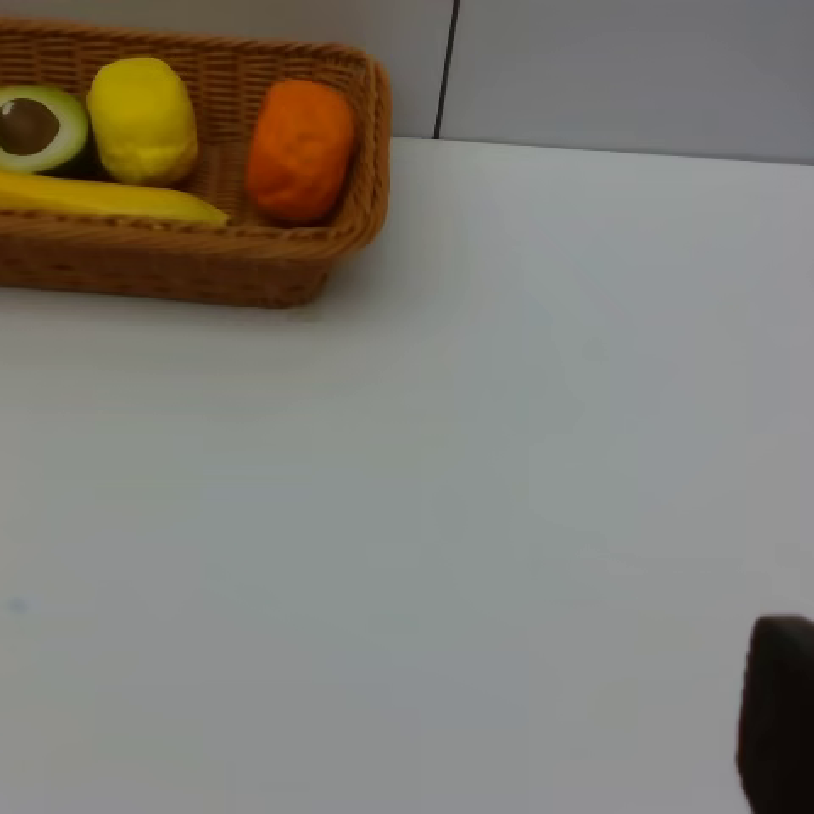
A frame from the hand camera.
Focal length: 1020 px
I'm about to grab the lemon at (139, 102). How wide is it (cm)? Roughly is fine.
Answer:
5 centimetres.
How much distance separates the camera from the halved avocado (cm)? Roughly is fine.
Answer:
56 centimetres.
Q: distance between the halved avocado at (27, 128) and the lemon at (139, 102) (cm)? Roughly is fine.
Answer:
6 centimetres.
